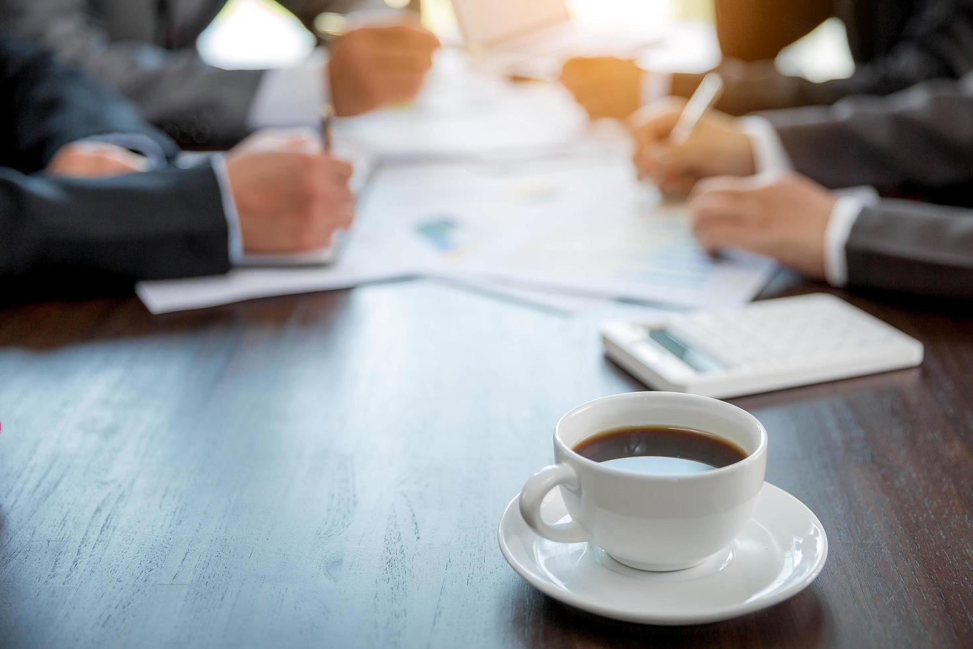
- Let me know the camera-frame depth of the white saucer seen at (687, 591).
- 60.7cm
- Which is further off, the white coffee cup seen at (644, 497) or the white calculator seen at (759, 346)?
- the white calculator
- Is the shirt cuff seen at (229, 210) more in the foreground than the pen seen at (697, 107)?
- yes
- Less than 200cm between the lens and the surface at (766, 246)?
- yes
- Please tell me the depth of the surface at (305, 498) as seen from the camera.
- 69.9cm
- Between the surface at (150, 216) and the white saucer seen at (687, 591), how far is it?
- 53.1cm
